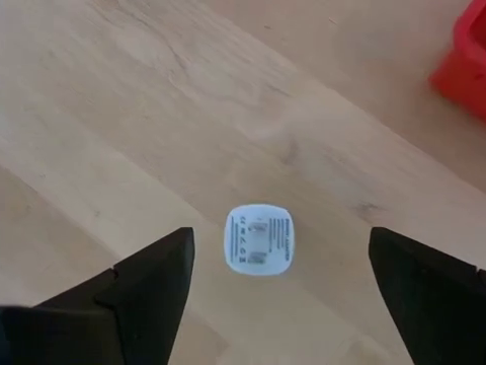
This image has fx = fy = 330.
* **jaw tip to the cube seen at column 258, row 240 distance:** 0.9 inches.
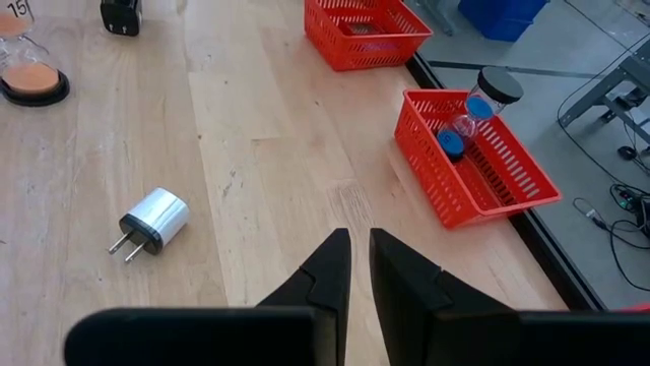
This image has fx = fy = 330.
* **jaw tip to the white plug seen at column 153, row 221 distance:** 6.5 inches.
